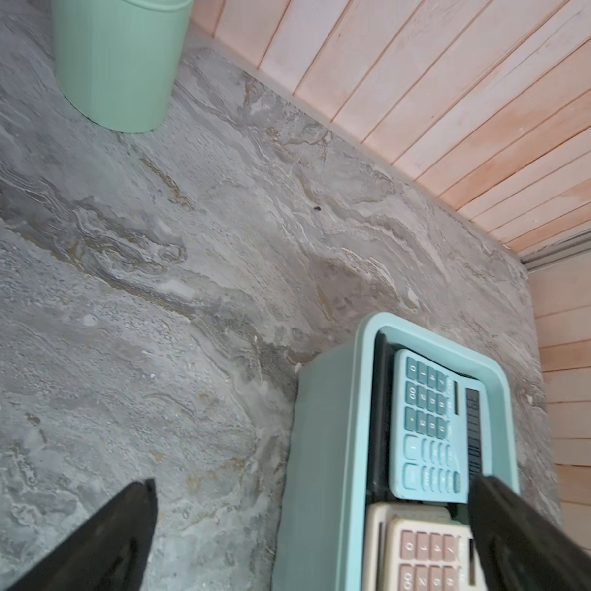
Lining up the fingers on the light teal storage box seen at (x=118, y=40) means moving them 15 cm left and 14 cm up.
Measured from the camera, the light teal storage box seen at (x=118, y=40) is 26 cm away.
